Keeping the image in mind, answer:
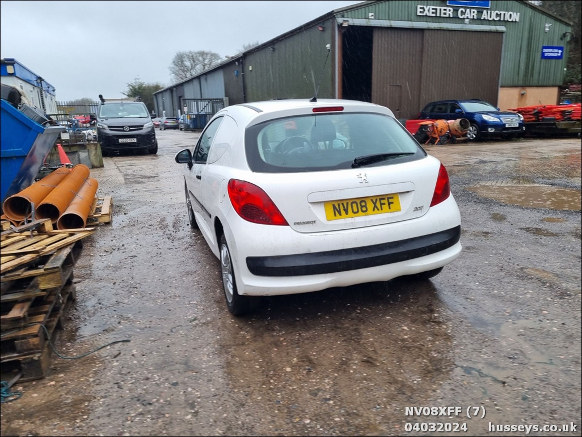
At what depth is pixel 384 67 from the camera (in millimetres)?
19922

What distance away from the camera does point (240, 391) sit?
2680mm

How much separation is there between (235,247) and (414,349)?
55.2 inches

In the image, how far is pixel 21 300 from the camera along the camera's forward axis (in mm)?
2973

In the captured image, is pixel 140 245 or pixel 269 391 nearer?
pixel 269 391

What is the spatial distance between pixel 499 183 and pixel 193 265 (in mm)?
6149

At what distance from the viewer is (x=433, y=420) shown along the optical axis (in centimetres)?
242

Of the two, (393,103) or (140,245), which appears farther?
(393,103)

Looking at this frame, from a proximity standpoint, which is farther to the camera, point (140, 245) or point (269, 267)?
point (140, 245)

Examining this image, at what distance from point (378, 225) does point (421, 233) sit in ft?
1.21

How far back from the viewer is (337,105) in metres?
3.83

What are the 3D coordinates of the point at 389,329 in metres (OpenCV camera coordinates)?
(0.71, 0.80, 3.34)

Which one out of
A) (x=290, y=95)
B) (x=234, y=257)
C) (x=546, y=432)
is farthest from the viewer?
(x=290, y=95)

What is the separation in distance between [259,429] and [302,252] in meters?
1.18

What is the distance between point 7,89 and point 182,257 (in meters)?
4.86

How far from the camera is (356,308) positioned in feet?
12.1

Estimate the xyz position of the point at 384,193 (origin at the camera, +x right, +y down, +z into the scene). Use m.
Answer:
(0.67, -0.18, 3.32)

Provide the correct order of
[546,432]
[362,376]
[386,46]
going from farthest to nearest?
[386,46] → [362,376] → [546,432]

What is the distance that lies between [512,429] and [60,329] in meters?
3.02

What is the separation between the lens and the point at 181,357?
10.0 ft

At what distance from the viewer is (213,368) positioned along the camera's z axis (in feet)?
9.61

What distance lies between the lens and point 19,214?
595 centimetres

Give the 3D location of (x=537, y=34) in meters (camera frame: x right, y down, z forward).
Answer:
(11.97, -8.93, 22.50)
